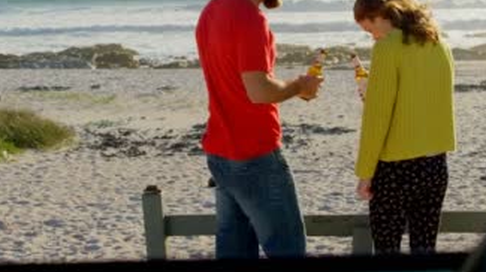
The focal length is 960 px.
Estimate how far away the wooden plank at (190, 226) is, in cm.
374.4
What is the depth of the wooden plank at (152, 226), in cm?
370.5
